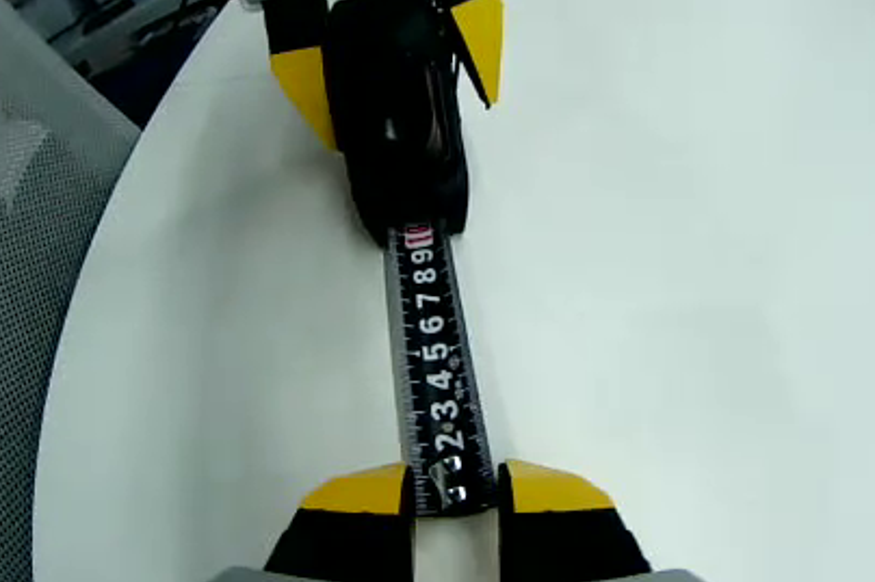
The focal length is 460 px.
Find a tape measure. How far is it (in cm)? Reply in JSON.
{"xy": [449, 461], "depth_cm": 12.1}
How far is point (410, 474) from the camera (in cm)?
10.1
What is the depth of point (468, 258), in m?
0.179
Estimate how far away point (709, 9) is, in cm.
32.1
